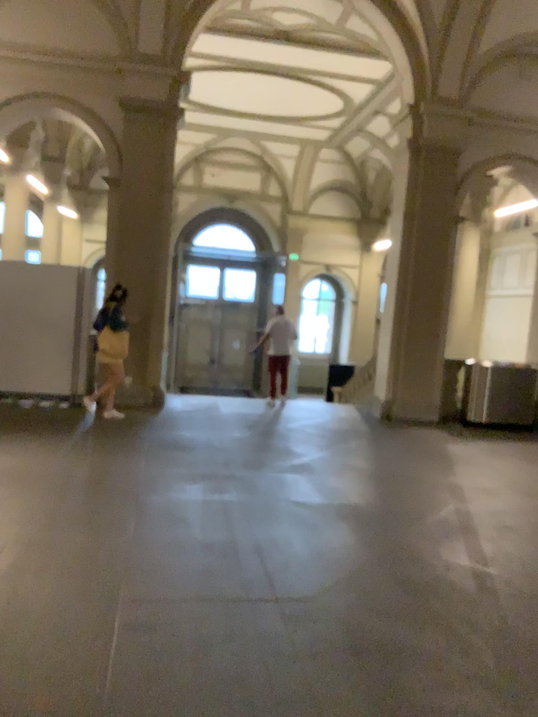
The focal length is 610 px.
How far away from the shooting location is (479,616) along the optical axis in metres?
3.20

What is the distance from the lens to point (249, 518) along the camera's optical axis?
438 centimetres

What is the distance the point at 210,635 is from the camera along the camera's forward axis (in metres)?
2.81

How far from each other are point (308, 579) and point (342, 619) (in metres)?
0.44

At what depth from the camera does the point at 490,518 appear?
4.80 metres

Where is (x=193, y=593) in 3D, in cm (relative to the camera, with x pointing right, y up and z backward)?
(-40, -125, -319)

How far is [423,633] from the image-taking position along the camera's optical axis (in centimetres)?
298

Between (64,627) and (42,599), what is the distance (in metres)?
0.31

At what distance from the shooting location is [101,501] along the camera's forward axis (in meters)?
4.45

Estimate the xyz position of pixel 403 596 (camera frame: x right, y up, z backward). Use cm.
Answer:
(74, -133, -335)

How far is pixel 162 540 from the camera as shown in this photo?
3.86 m

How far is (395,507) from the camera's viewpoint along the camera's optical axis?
16.0 feet

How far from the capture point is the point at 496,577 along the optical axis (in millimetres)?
3713

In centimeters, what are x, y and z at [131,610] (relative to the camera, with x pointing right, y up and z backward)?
(-68, -125, -297)
